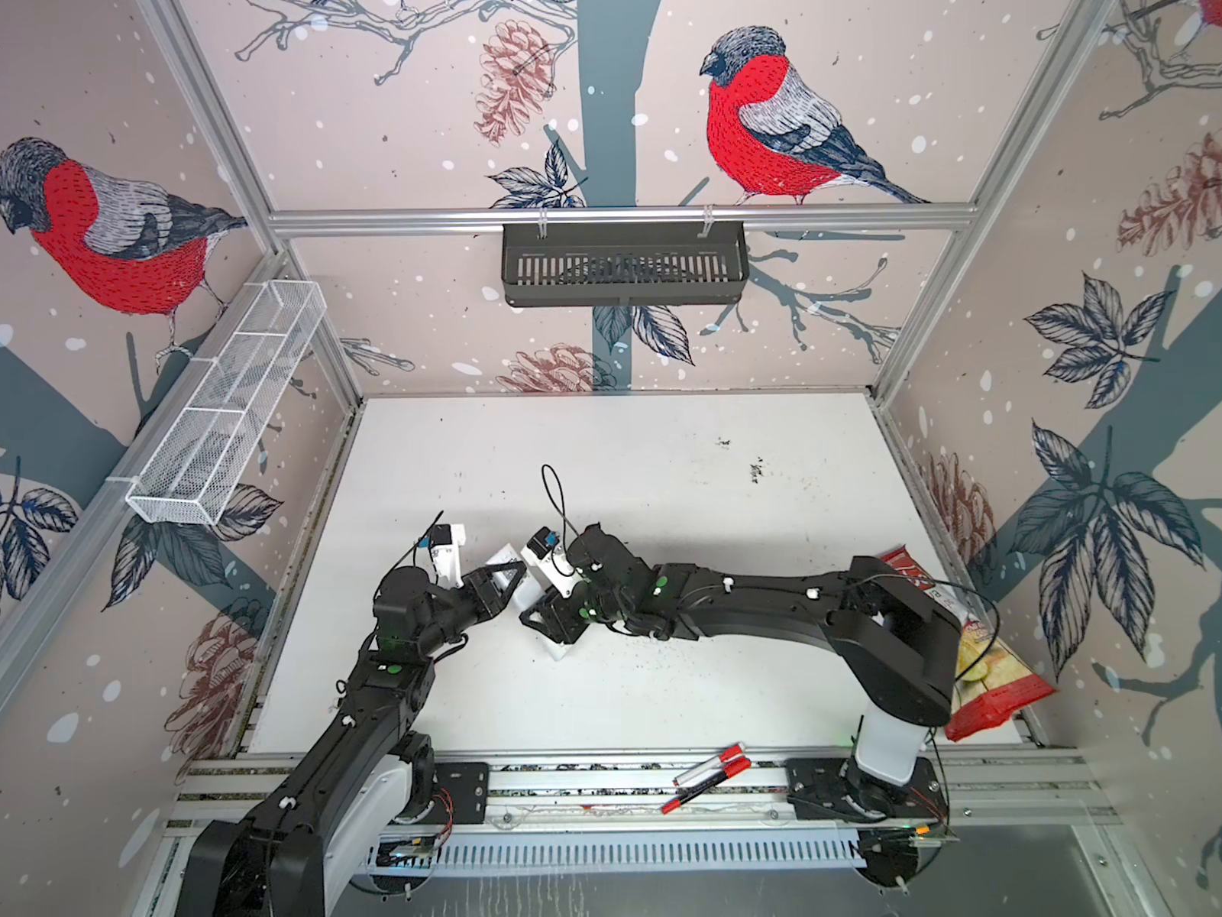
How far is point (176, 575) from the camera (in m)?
0.774
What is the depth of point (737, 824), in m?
0.725
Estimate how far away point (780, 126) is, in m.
0.879
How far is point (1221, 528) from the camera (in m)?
0.577
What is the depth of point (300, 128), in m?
0.866
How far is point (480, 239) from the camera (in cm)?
103.1
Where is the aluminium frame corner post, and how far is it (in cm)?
(183, 47), 75.9 cm
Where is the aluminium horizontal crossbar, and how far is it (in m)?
(269, 217), 0.948 m
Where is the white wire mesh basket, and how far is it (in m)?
(204, 451), 0.749 m
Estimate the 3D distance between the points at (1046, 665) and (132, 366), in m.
1.337
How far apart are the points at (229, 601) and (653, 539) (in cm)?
70.7
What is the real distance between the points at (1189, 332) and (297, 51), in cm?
118.1
